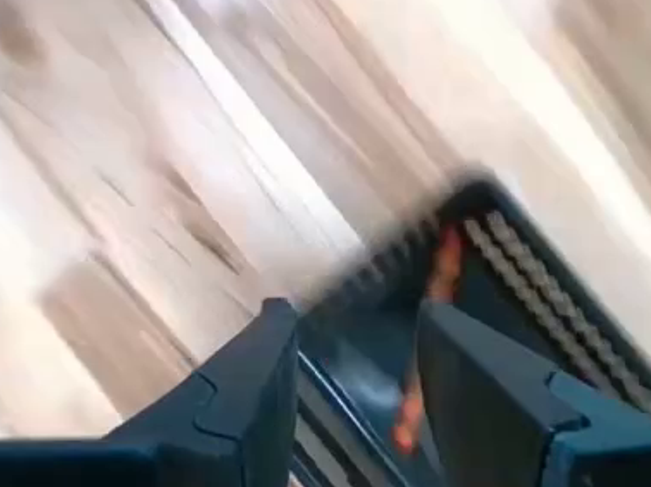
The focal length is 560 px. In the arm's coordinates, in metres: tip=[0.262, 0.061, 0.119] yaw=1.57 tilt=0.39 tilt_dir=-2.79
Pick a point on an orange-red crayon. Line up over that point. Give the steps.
Orange-red crayon: pixel (443, 274)
Where the gripper would land: (380, 272)
Gap right in the image ≈ 0.026 m
Gap up in the image ≈ -0.001 m
Image right, in the arm's axes = (cos(yaw), sin(yaw)) = (cos(1.57), sin(1.57)) = (0.001, 1.000)
Image up, in the arm's axes = (-sin(yaw), cos(yaw)) = (-1.000, 0.001)
Move = gap right × image right + gap up × image up = 0.026 × (0.001, 1.000) + (-0.001) × (-1.000, 0.001) = (0.001, 0.026) m
Target = tip + move = (0.262, 0.061) + (0.001, 0.026) = (0.263, 0.087) m
Distance to move = √(0.001² + 0.026²) = 0.026 m
Lined up already (within 0.02 m)? 0.026 ≥ 0.02, so no
